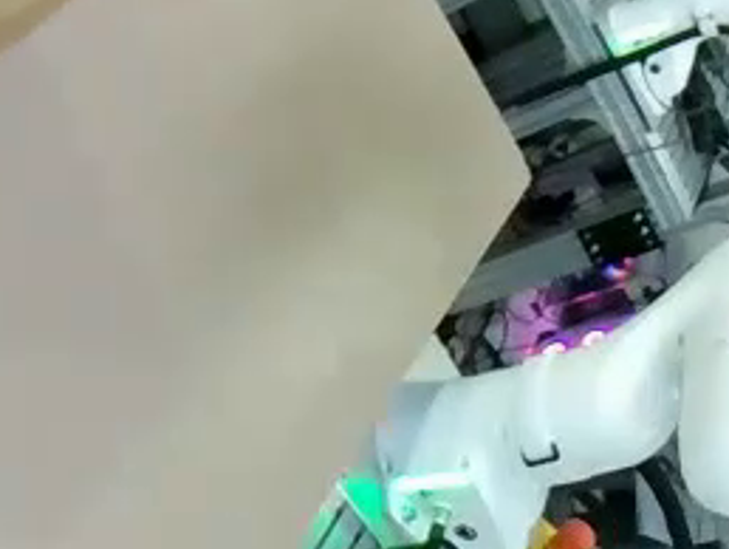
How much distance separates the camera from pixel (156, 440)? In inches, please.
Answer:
22.2 in
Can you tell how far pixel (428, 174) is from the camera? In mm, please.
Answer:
867 mm
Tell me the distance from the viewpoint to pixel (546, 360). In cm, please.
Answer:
84.1 cm
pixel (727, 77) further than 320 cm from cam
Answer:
No
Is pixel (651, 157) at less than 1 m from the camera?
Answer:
No
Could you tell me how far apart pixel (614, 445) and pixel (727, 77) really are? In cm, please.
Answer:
165.6 cm
